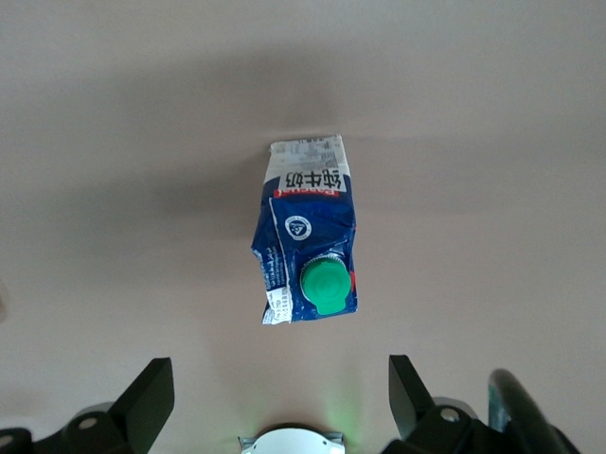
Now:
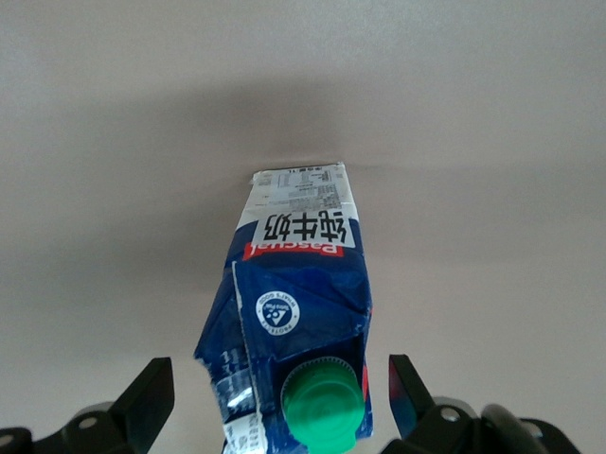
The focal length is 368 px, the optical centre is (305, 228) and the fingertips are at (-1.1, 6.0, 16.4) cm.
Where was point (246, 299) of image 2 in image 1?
[279, 219]
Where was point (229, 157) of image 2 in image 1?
[251, 130]
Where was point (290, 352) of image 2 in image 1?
[306, 249]
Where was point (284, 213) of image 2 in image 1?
[297, 171]
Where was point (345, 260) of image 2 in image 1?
[339, 198]
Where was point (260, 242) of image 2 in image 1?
[284, 188]
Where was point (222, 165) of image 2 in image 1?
[246, 136]
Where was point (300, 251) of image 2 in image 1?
[310, 193]
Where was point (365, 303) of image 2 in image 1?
[351, 221]
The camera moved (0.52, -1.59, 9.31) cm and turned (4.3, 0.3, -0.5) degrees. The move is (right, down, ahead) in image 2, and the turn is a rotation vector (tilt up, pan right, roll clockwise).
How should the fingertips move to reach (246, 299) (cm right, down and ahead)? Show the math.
Same point in image 1: (279, 219)
Lens distortion: small
With the camera's turn undone = (279, 219) rotated by (-4.3, -0.3, 0.5) degrees = (277, 246)
Parallax in y = 246 - 299 = -53 px
Pixels from centre = 246 - 228 = 18 px
Depth = (focal length * move down - pixels from centre * move ahead) / parallax = (368 * (-1.59) - 18 * 9.31) / (-53) = (-585.12 - 167.58) / (-53) = -752.7 / (-53) = 14.2 cm
Right of the camera = (x - centre x) * depth / focal length = (246 - 305) * 14.2 / 368 = -2.3 cm
Down from the camera = (y - centre y) * depth / focal length = (299 - 228) * 14.2 / 368 = 2.7 cm
Offset = (right, down, depth) - fingertips = (-2.3, 2.7, 14.2) - (-1.1, 6.0, 16.4) = (-1.2, -3.3, -2.2) cm
Is that point where the fingertips would close? no
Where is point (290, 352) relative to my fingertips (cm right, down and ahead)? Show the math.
Same point in image 1: (306, 249)
Lens distortion: small
With the camera's turn undone = (306, 249) rotated by (-4.3, -0.3, 0.5) degrees = (304, 277)
Parallax in y = 277 - 352 = -75 px
Pixels from centre = 277 - 228 = 49 px
Depth = (focal length * move down - pixels from centre * move ahead) / parallax = (368 * (-1.59) - 49 * 9.31) / (-75) = (-585.12 - 456.19) / (-75) = -1041.31 / (-75) = 13.9 cm
Right of the camera = (x - centre x) * depth / focal length = (290 - 305) * 13.9 / 368 = -0.6 cm
Down from the camera = (y - centre y) * depth / focal length = (352 - 228) * 13.9 / 368 = 4.7 cm
Offset = (right, down, depth) - fingertips = (-0.6, 4.7, 13.9) - (-1.1, 6.0, 16.4) = (0.5, -1.3, -2.5) cm
Is that point where the fingertips would close? maybe
